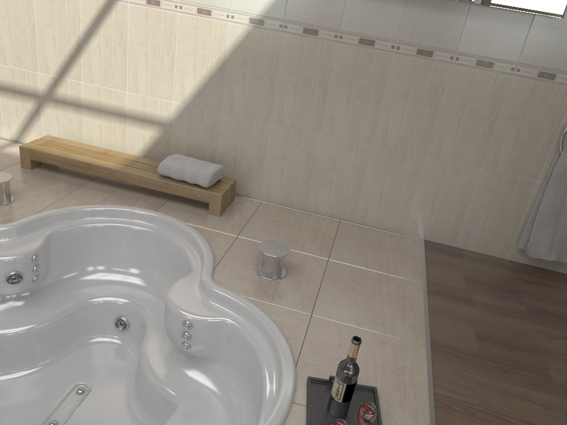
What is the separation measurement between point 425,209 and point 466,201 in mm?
229

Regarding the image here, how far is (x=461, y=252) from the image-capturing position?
2.87 m

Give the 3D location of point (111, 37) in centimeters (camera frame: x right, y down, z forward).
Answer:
(-101, -103, 289)

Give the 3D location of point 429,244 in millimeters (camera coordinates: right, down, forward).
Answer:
(858, 191, 2889)

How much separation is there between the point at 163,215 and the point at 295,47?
116 cm

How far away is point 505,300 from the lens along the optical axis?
2.47 m

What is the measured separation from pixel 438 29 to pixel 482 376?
1.66 m

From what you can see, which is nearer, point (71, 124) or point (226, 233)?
point (226, 233)

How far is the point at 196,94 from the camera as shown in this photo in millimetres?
2905

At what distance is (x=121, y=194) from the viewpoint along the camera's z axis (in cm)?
287

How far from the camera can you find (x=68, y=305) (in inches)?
99.5

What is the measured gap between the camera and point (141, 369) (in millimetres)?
2267

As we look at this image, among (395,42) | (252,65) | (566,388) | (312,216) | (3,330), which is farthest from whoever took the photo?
(312,216)

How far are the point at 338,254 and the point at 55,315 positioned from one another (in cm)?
147

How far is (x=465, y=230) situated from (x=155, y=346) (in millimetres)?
1826

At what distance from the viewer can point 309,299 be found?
2214 mm

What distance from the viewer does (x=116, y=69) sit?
2957 millimetres

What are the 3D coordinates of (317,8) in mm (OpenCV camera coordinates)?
(178, -1066, 2565)

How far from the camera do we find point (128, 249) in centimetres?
272

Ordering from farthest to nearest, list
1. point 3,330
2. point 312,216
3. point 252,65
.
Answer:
point 312,216
point 252,65
point 3,330

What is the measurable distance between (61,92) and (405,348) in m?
2.56

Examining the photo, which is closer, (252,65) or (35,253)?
(35,253)
